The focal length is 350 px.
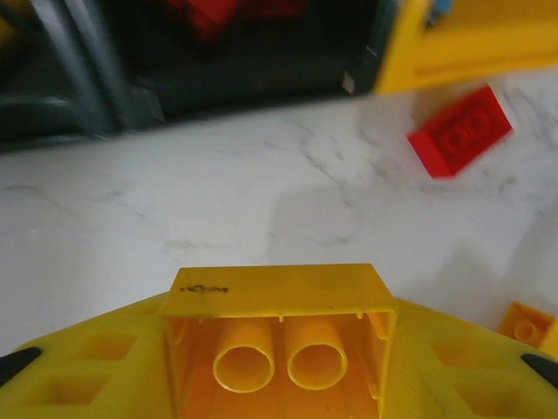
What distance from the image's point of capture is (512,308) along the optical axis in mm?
233

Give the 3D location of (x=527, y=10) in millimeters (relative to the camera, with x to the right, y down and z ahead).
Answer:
(128, -103, 179)

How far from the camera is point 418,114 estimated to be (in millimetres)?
211

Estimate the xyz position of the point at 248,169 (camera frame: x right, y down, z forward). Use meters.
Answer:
(-0.017, -0.022, 0.195)

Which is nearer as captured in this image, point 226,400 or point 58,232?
point 226,400

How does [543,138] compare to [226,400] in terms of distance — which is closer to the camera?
[226,400]

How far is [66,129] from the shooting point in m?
0.146

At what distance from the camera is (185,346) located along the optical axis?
0.244 ft

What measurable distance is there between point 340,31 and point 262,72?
0.177 feet

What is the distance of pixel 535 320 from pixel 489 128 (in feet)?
0.408

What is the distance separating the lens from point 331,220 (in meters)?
0.206

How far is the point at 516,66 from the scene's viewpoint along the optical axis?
187mm

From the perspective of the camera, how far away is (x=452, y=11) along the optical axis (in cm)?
18.5

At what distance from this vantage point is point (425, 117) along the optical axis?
21.2 centimetres

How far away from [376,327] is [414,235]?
0.157 meters

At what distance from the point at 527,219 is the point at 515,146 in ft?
0.161

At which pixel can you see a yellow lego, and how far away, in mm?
[279,337], 82 mm

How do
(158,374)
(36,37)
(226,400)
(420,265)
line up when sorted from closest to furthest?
(158,374) → (226,400) → (36,37) → (420,265)
